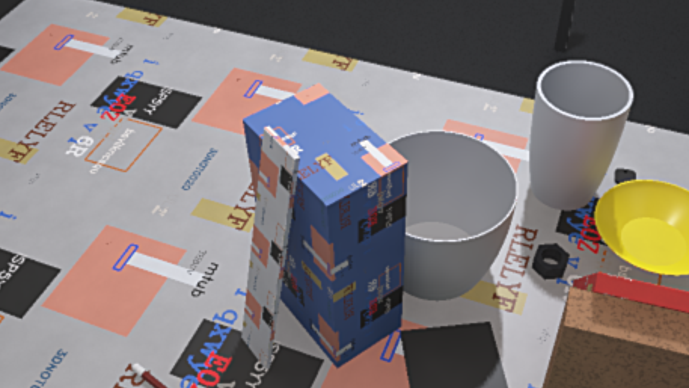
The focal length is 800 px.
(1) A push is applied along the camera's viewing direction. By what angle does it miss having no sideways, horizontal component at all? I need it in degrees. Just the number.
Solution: 43
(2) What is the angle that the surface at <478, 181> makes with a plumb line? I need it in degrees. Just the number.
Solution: 8
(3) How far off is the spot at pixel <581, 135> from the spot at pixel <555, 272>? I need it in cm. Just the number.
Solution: 14
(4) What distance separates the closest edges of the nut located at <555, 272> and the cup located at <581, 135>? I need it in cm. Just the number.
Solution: 6
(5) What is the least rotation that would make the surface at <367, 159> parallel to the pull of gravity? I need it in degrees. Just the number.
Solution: 90
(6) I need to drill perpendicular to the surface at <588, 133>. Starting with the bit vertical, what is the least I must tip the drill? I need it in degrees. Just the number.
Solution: 89
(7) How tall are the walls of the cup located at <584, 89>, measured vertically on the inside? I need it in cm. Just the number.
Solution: 14
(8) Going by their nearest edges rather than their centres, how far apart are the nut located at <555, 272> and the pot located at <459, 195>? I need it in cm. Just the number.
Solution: 4
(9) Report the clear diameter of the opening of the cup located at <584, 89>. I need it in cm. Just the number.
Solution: 9
